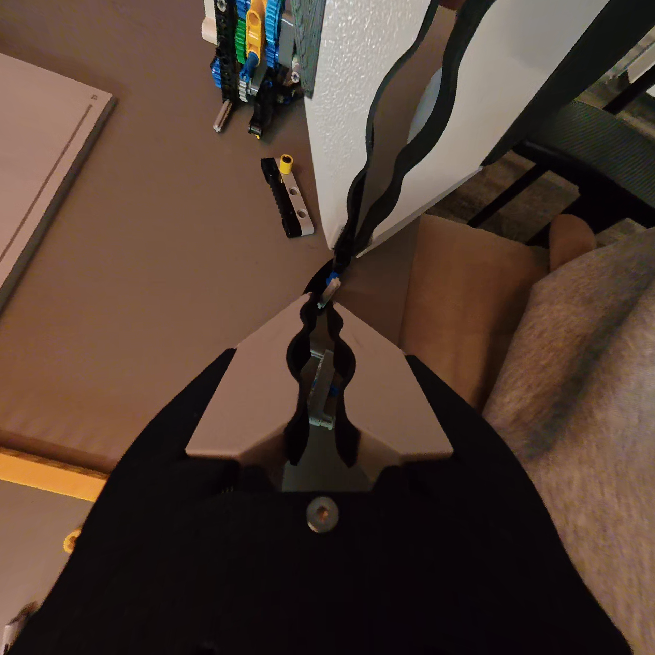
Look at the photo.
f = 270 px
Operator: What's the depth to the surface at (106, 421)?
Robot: around 12.1 cm
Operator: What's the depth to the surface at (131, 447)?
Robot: around 6.5 cm
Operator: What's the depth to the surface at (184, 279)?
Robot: around 14.6 cm
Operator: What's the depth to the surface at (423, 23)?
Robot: around 6.9 cm
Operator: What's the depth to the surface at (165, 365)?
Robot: around 13.3 cm
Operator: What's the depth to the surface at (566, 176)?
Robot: around 26.1 cm
